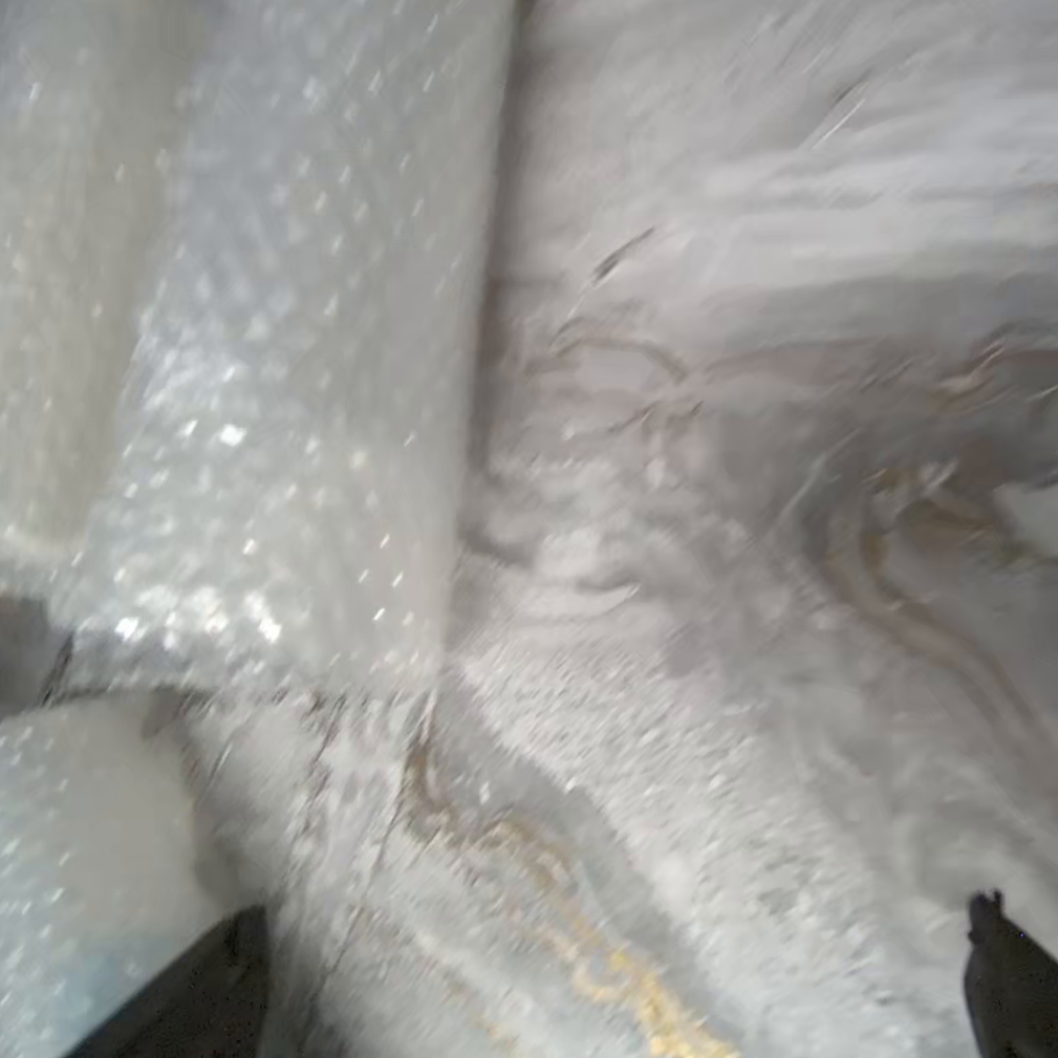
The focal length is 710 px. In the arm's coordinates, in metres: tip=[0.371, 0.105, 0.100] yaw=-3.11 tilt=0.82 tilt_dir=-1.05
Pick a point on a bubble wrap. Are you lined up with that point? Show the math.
Bubble wrap: at (164, 355)
Going straight down, the gripper lands at: (795, 870)
Error right in the picture ≈ -0.137 m
Error up in the picture ≈ 0.118 m
Picture right, in the arm's axes = (cos(yaw), sin(yaw)) = (cos(-3.11), sin(-3.11)) = (-1.000, -0.032)
Picture up, in the arm's axes = (-sin(yaw), cos(yaw)) = (0.032, -1.000)
Move = error right * picture right + error up * picture up = -0.137 * (-1.000, -0.032) + 0.118 * (0.032, -1.000) = (0.141, -0.114) m
New position = tip + move = (0.371, 0.105) + (0.141, -0.114) = (0.512, -0.009) m
Distance to move = sqrt(0.141^2 + (-0.114)^2) = 0.181 m
Lined up (within 0.02 m)? 0.181 >= 0.02, so no
